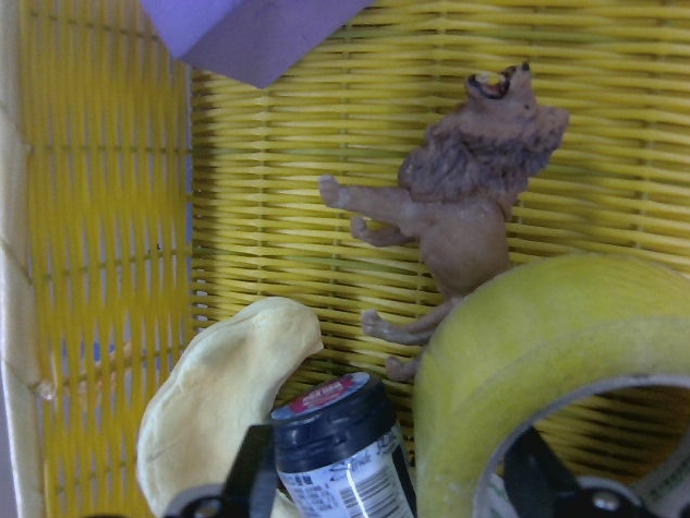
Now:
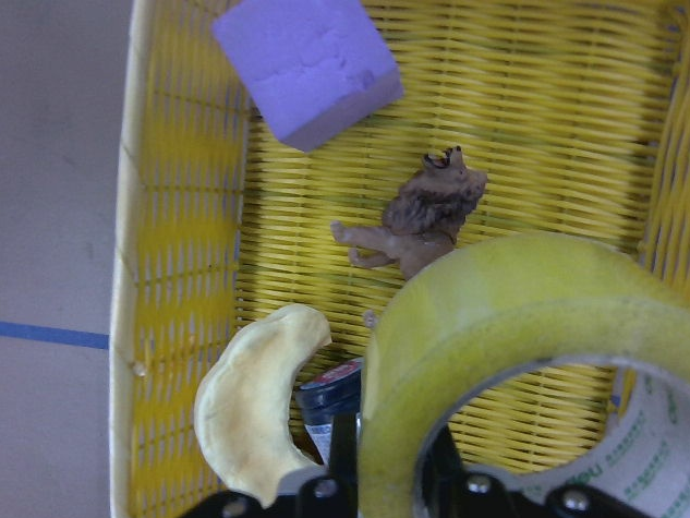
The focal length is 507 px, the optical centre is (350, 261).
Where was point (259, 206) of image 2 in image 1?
[214, 169]
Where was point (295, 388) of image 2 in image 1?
[269, 415]
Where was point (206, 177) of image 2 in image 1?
[131, 132]
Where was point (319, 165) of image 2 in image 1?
[284, 105]
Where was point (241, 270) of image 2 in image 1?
[196, 255]
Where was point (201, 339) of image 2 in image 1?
[142, 348]
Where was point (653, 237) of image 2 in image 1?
out of view
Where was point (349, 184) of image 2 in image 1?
[326, 130]
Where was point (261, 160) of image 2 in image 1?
[211, 106]
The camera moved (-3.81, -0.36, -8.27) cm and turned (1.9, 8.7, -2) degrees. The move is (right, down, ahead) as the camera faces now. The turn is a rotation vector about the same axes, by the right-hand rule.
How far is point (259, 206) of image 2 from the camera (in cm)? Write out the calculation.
Match in image 1: (214, 169)
Lens distortion: small
Corrected for the turn = (214, 169) rotated by (-1.9, -8.7, 2) degrees = (132, 176)
Parallax in x = 132 - 259 = -127 px
Pixels from centre = 132 - 350 = -218 px
Depth = (focal length × move right - pixels from centre × move ahead) / parallax = (507 × (-3.81) - (-218) × (-8.27)) / (-127) = (-1931.67 - 1802.86) / (-127) = -3734.53 / (-127) = 29.4 cm
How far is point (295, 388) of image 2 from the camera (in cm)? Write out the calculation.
Match in image 1: (269, 415)
Lens distortion: small
Corrected for the turn = (269, 415) rotated by (-1.9, -8.7, 2) degrees = (180, 435)
Parallax in x = 180 - 295 = -115 px
Pixels from centre = 180 - 350 = -170 px
Depth = (focal length × move right - pixels from centre × move ahead) / parallax = (507 × (-3.81) - (-170) × (-8.27)) / (-115) = (-1931.67 - 1405.9) / (-115) = -3337.57 / (-115) = 29.0 cm
